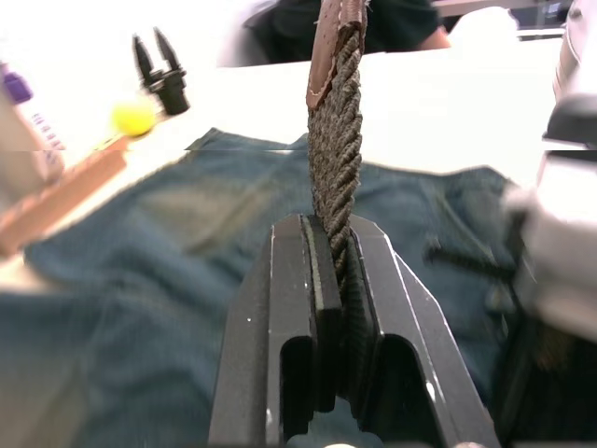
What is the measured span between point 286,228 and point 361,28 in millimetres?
42

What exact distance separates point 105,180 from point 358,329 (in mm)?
532

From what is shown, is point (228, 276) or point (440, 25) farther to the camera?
point (440, 25)

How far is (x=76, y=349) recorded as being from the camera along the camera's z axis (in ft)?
0.887

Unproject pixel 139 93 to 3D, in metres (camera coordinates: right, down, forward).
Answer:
(-0.290, -0.237, 0.678)

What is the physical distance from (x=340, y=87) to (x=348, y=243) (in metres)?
0.032

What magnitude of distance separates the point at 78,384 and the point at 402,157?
0.360m

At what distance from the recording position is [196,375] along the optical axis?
232 mm

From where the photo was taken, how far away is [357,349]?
6.2 centimetres

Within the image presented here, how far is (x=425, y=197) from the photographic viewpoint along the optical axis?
0.342 m

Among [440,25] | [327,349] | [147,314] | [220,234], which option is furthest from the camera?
[440,25]

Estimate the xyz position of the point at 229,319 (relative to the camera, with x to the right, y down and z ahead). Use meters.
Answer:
(-0.011, 0.016, 0.061)

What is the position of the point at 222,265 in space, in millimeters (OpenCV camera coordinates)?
(-63, 37, 315)

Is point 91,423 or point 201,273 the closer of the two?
point 91,423

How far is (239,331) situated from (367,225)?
34mm

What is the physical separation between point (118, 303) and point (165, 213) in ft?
0.462

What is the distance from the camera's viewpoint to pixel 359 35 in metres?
0.073

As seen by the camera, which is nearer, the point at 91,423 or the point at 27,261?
the point at 91,423

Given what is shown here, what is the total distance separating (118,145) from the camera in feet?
1.757

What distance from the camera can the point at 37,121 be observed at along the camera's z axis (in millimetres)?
451

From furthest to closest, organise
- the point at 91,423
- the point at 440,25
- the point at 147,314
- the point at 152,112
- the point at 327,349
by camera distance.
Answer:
1. the point at 440,25
2. the point at 152,112
3. the point at 147,314
4. the point at 91,423
5. the point at 327,349

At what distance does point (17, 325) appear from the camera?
0.987 ft

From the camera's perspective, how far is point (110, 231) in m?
0.391
